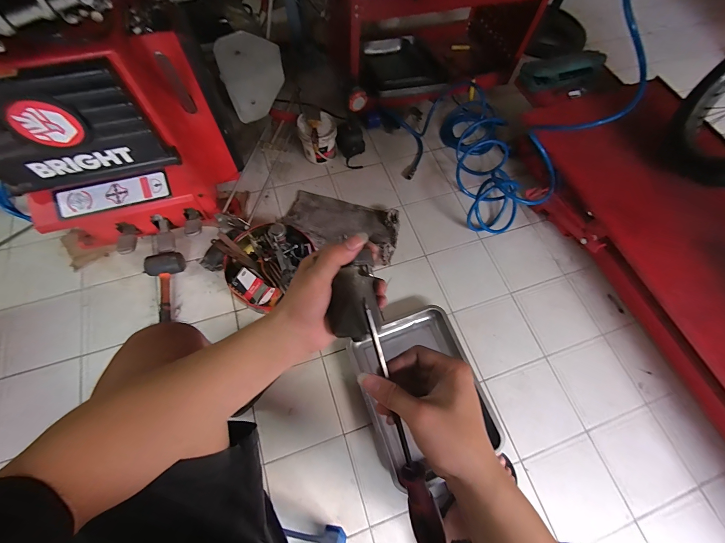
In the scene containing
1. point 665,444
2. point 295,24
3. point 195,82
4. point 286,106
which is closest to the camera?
point 195,82

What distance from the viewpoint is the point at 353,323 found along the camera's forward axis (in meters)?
0.301

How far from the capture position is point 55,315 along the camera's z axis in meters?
0.862

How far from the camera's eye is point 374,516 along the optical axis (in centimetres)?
70.2

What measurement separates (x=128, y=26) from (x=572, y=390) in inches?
51.92

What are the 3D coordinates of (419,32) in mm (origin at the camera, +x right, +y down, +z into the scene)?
(256, -1077, 1388)

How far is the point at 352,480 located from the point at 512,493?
23.77 inches

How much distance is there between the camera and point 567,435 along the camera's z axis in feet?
2.637

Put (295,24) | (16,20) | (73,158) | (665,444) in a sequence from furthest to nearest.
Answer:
(295,24)
(665,444)
(73,158)
(16,20)

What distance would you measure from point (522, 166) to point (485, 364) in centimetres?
80.0

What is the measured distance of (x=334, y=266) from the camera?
0.280 metres

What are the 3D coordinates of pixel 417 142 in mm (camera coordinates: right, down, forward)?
(204, -481, 1149)

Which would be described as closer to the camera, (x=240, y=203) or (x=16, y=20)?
(x=16, y=20)

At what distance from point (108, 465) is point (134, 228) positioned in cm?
84.4

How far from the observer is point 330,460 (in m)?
0.751

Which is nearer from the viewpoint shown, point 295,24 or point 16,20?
point 16,20

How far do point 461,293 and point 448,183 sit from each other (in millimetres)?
411

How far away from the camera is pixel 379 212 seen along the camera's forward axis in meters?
1.049

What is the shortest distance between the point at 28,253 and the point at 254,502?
40.82 inches

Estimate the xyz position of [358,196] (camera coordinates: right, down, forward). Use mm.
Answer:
(-15, -260, 1062)

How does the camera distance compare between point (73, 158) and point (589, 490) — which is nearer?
point (73, 158)

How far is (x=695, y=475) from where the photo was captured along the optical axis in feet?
2.497

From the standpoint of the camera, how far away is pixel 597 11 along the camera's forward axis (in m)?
1.319
